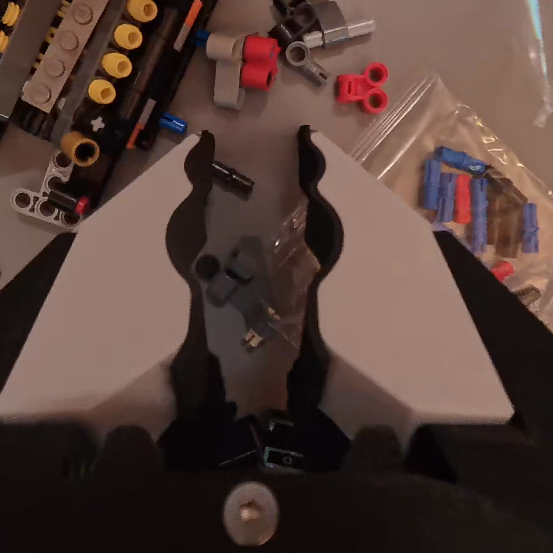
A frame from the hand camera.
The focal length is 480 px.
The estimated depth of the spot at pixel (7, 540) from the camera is 0.052 m.
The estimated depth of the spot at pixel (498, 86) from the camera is 0.149 m.
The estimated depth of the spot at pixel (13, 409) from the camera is 0.066 m.
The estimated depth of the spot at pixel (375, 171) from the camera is 0.153 m.
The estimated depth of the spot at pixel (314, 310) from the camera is 0.080 m.
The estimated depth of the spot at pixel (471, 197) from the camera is 0.155 m.
